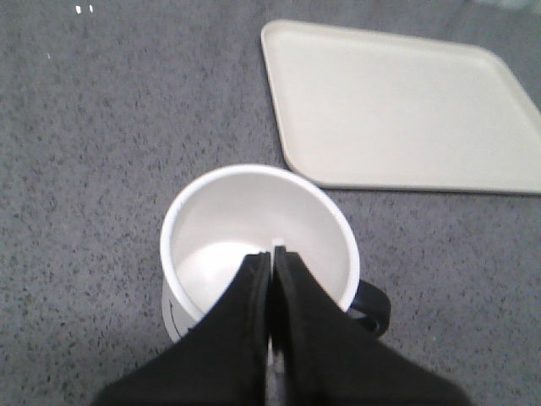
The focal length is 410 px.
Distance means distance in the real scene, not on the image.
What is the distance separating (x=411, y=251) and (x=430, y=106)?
18.2 cm

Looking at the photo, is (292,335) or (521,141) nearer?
(292,335)

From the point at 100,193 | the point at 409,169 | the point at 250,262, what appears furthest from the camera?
the point at 409,169

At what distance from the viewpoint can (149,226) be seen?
27.6cm

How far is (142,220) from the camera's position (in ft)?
0.91

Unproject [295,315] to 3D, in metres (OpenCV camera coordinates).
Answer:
(0.005, 0.025, 0.080)

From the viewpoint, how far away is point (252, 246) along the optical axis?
0.875 ft

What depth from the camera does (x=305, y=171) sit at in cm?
32.3

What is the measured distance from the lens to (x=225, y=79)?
37.9cm

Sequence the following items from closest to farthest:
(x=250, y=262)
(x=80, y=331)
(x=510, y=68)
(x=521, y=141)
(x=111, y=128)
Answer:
(x=250, y=262) → (x=80, y=331) → (x=111, y=128) → (x=521, y=141) → (x=510, y=68)

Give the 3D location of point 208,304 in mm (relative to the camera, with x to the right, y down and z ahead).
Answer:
(-38, 72, 249)

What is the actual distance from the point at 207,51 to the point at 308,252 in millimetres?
244

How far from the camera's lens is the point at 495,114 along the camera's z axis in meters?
0.45

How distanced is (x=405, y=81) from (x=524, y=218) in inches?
7.02

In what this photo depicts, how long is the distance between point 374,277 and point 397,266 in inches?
0.90

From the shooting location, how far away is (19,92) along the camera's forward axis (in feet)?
1.03

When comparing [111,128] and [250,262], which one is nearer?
[250,262]

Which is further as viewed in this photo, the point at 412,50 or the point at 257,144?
the point at 412,50

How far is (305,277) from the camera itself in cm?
10.0

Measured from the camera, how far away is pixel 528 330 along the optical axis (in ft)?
0.99

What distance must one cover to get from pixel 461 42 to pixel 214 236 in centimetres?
44.6

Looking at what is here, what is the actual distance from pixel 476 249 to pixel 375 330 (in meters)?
0.16

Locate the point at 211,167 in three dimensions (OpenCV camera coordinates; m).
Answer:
(-0.045, -0.013, 0.316)
